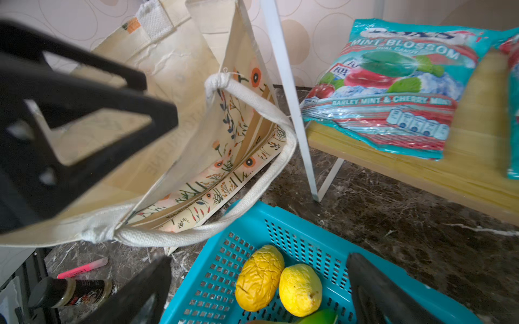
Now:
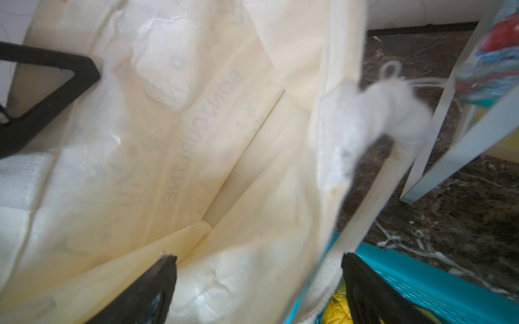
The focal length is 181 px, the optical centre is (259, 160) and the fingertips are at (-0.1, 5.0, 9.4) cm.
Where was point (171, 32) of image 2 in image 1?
[179, 61]
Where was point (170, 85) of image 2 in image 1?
[172, 92]
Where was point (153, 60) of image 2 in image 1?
[166, 74]
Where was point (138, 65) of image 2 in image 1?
[156, 76]
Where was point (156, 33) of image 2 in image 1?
[171, 60]
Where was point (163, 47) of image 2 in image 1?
[173, 68]
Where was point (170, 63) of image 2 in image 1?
[175, 78]
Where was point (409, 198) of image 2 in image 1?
[320, 199]
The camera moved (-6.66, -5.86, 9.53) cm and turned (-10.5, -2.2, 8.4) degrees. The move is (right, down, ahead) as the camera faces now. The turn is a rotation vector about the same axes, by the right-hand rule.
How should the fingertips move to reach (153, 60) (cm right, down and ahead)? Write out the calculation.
In image 1: (166, 74)
Lens distortion: small, but non-square pixels can throw off triangulation
Estimated depth ≈ 14.1 cm
Right of the camera ≈ -8.3 cm
Down from the camera ≈ -7.4 cm
Offset = (right, down, depth) - fingertips = (-8.3, -7.4, 14.1) - (-0.1, 5.0, 9.4) = (-8.2, -12.4, 4.7) cm
Would closing now pinch that exact spot? no
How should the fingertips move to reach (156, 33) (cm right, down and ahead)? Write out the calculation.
In image 1: (171, 60)
Lens distortion: small, but non-square pixels can throw off triangulation
Estimated depth ≈ 14.8 cm
Right of the camera ≈ -8.4 cm
Down from the camera ≈ -9.8 cm
Offset = (right, down, depth) - fingertips = (-8.4, -9.8, 14.8) - (-0.1, 5.0, 9.4) = (-8.3, -14.8, 5.4) cm
Would closing now pinch that exact spot? no
